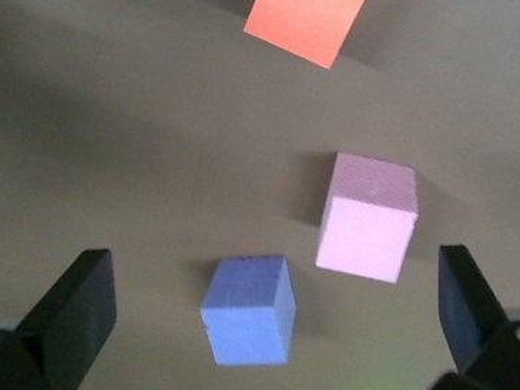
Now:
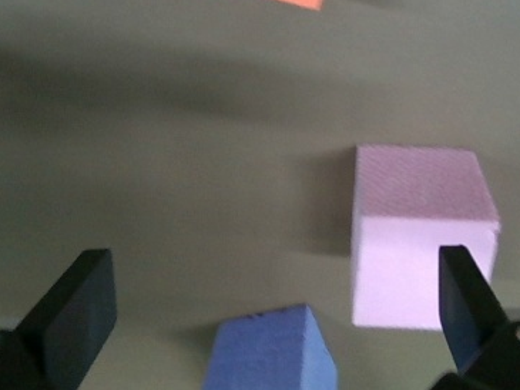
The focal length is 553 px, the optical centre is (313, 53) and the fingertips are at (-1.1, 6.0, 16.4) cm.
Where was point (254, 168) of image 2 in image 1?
[265, 156]
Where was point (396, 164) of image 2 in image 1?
[361, 168]
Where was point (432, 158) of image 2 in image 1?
[384, 168]
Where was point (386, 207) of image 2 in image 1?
[350, 193]
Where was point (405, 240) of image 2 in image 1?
[358, 217]
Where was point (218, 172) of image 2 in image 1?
[240, 155]
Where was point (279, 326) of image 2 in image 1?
[263, 266]
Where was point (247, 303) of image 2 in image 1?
[241, 248]
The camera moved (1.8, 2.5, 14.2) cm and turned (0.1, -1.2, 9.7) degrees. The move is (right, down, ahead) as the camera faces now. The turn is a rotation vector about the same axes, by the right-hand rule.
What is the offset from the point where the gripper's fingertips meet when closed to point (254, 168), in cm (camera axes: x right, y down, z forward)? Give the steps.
Same point in image 1: (265, 156)
Lens distortion: small
Without the rotation = (265, 156) rotated by (-0.1, 1.2, -9.7) degrees = (295, 162)
Shift in x = 295 - 254 = 41 px
Pixels from centre = 295 - 313 = -18 px
Depth = (focal length · move right - pixels from centre · move ahead) / shift = (553 · 1.8 - (-18) · 14.2) / 41 = (995.4 - (-255.6)) / 41 = 1251 / 41 = 30.5 cm
Right of the camera = (x - centre x) · depth / focal length = (254 - 313) · 30.5 / 553 = -3.3 cm
Down from the camera = (y - centre y) · depth / focal length = (168 - 53) · 30.5 / 553 = 6.3 cm
Offset = (right, down, depth) - fingertips = (-3.3, 6.3, 30.5) - (-1.1, 6.0, 16.4) = (-2.2, 0.3, 14.1) cm
Between the fingers? no
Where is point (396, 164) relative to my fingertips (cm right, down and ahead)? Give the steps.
Same point in image 1: (361, 168)
Lens distortion: small
Without the rotation = (361, 168) rotated by (-0.1, 1.2, -9.7) degrees = (391, 159)
Shift in x = 391 - 396 = -5 px, too small to triangulate
Estimated depth ≈ 27.2 cm
Right of the camera = (x - centre x) · depth / focal length = (396 - 313) · 27.2 / 553 = 4.1 cm
Down from the camera = (y - centre y) · depth / focal length = (164 - 53) · 27.2 / 553 = 5.5 cm
Offset = (right, down, depth) - fingertips = (4.1, 5.5, 27.2) - (-1.1, 6.0, 16.4) = (5.2, -0.5, 10.8) cm
Between the fingers? no
